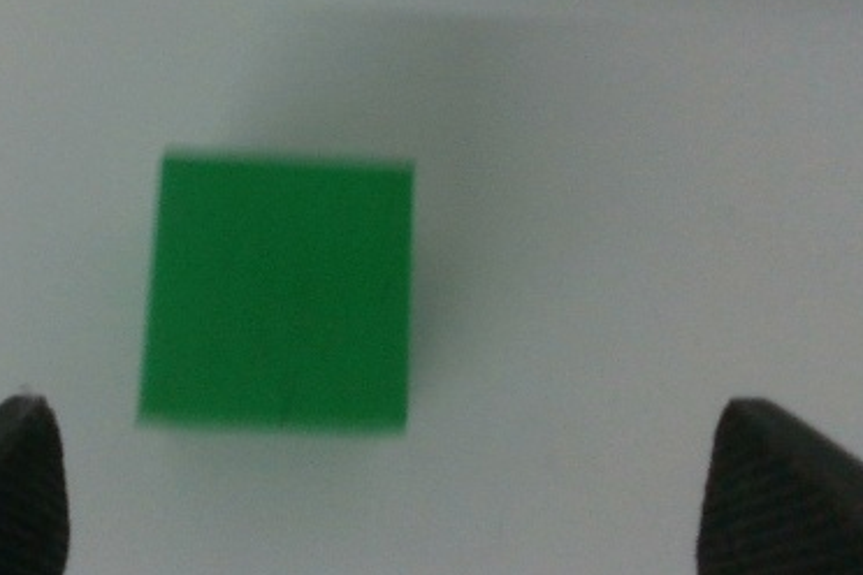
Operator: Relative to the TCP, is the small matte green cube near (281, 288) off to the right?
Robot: No.
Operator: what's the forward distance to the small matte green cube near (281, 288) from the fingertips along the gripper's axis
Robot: 8.4 cm.
